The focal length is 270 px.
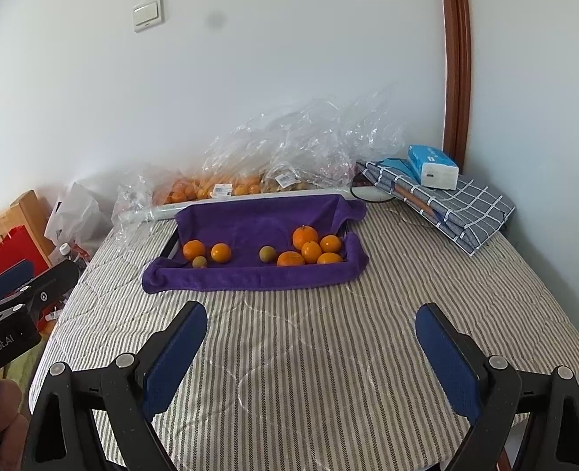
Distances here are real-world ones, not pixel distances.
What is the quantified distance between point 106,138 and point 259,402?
791 millimetres

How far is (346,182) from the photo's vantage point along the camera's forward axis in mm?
548

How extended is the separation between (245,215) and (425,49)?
63.3 cm

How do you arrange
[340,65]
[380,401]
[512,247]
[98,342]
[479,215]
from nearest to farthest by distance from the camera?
[380,401] → [98,342] → [512,247] → [479,215] → [340,65]

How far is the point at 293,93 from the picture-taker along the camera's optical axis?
60.9 cm

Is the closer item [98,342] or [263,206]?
[98,342]

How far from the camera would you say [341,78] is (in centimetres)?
58.9

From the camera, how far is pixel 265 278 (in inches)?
15.49

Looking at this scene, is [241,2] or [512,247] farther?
[241,2]

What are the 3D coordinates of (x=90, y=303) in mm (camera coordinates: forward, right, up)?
(408, -385, -131)

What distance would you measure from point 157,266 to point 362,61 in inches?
25.40

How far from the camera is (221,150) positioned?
65.4cm

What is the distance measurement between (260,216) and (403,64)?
53.7cm

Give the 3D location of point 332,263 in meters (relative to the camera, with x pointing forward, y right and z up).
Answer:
(0.384, 0.061, -0.040)

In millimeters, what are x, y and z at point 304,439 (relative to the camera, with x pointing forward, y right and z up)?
(222, 11, -212)

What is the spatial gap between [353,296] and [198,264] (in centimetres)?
25.6

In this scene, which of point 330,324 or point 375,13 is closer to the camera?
point 330,324

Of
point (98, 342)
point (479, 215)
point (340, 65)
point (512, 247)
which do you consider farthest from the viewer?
point (340, 65)

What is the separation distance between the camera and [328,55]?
0.55 m

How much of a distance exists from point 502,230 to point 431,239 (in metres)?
0.27

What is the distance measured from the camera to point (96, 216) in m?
0.65

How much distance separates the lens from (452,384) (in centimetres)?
7.0

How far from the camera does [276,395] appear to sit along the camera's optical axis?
0.27 m
